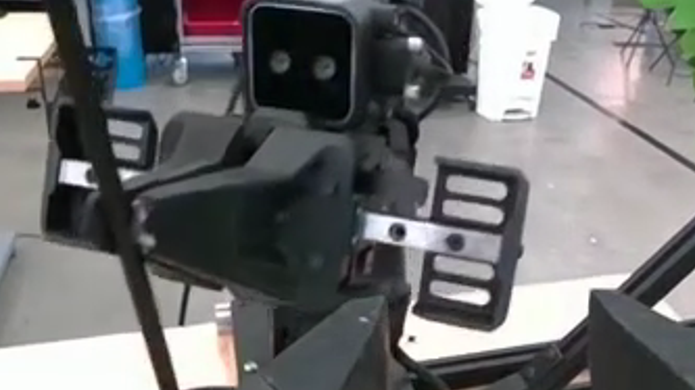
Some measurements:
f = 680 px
Prompt: Depth estimate for point (334,195), please. A rough figure will do. Answer in a sentence.
Response: That's 0.2 metres.

Prompt: What distance separates point (612,3) from the camera? A rough figure will do. Tell me briefly.
Response: 5.2 metres from the camera.

Prompt: Estimate how far from the lens point (230,182) is. A rough figure will do. Tell me briefly.
Response: Depth: 0.2 metres.

Prompt: Point (63,326) is it farther from camera than point (637,144)? Reply YES or NO.
Response: NO

Prompt: what is distance between point (637,144) and point (547,36)
A rough figure will do. Tell me briefly.
Response: Looks like 0.8 metres.

Prompt: i need the depth for point (547,36)
A rough figure will do. Tell me briefly.
Response: 3.5 metres or so.

Prompt: What's the camera depth reading for point (232,3)? A rough figure will do. Tell me briefly.
Response: About 4.1 metres.

